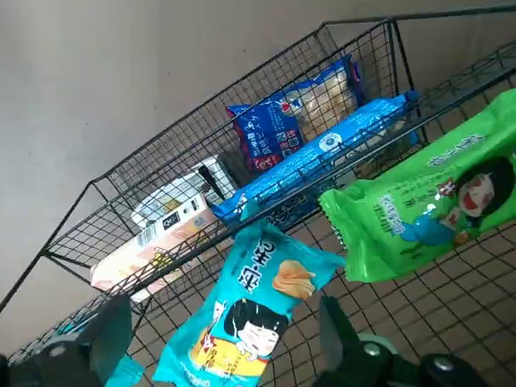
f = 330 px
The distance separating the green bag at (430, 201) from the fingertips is 101 mm.
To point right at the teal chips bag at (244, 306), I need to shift 8 mm right and 2 mm down.
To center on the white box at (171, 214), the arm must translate left.
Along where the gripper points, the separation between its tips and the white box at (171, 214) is 198 mm.
